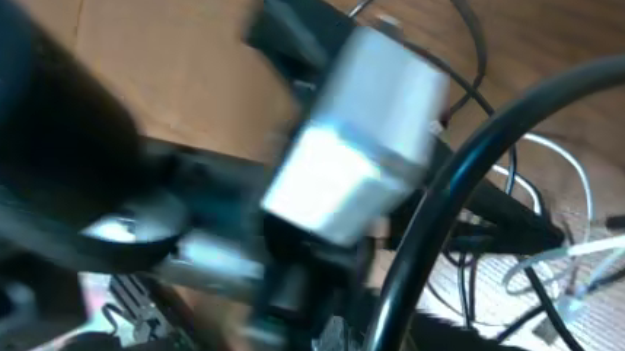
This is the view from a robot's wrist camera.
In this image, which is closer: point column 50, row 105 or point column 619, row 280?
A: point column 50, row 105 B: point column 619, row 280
A: point column 50, row 105
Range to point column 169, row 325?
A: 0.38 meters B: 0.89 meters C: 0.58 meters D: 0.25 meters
C: 0.58 meters
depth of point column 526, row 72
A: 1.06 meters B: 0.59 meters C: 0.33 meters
C: 0.33 meters
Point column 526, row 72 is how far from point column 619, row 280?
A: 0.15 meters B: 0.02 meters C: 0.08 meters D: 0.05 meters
A: 0.15 meters
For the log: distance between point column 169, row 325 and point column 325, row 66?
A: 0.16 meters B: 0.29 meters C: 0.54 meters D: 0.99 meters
C: 0.54 meters
